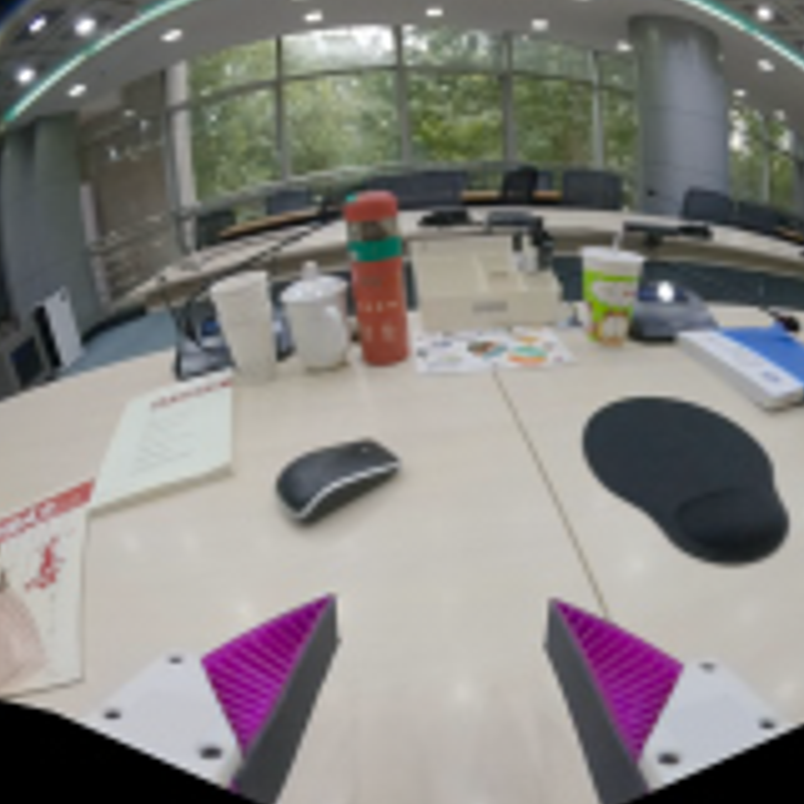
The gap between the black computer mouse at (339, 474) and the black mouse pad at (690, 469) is 7 inches.
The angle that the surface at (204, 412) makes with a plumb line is 89 deg.
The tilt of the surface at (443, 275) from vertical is 55 deg.
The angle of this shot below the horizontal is 30 deg.
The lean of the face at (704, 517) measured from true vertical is 82 deg.
